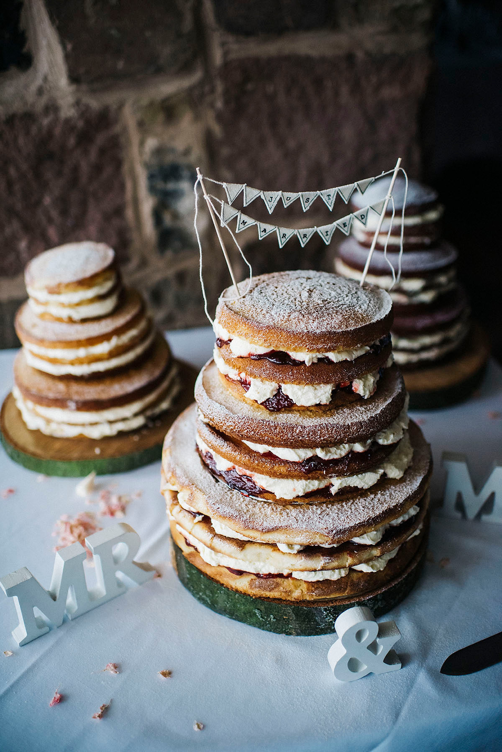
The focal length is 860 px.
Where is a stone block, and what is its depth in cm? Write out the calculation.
Position in the image: (319, 118)
Opposite edges: (213, 137), (420, 105)
Apparent size = sqrt((420 - 213)^2 + (137 - 105)^2) = 209 px
True size: about 38.6 cm
Distance from the camera = focal length * true size / apparent size = 860 * 38.6 / 209 = 158.8 cm
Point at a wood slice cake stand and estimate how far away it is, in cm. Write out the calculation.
Position in the image: (288, 611)
Opposite edges: (187, 589), (401, 600)
Apparent size = sqrt((401 - 187)^2 + (600 - 589)^2) = 214 px
True size: about 24.1 cm
Distance from the camera = focal length * true size / apparent size = 860 * 24.1 / 214 = 96.9 cm
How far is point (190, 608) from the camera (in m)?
1.003
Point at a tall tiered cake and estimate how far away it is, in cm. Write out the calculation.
Position in the image: (297, 458)
Opposite edges: (291, 633), (306, 271)
Apparent size = sqrt((306 - 291)^2 + (633 - 271)^2) = 362 px
True size: about 39.1 cm
Distance from the camera = focal length * true size / apparent size = 860 * 39.1 / 362 = 92.9 cm
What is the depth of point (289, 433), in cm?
88.9
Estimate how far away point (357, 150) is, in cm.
162.9
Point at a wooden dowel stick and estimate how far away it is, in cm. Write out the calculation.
Position in the image: (217, 230)
Opposite edges: (197, 167), (238, 295)
Apparent size = sqrt((238 - 197)^2 + (295 - 167)^2) = 134 px
True size: about 14.3 cm
Distance from the camera = focal length * true size / apparent size = 860 * 14.3 / 134 = 91.8 cm
